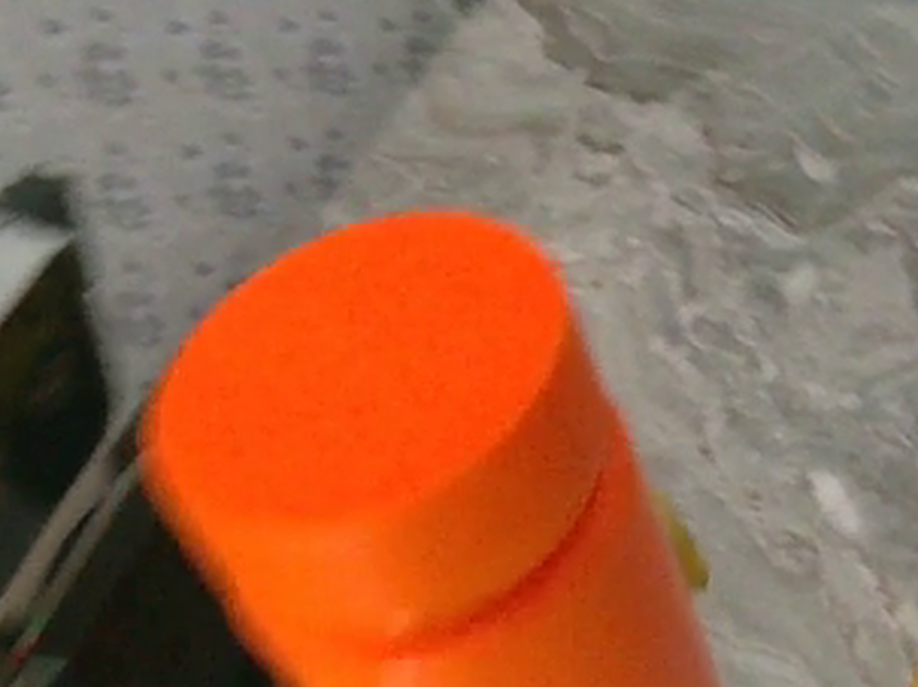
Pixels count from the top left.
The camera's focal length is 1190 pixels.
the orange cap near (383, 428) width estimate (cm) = 5
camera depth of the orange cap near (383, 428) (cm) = 12
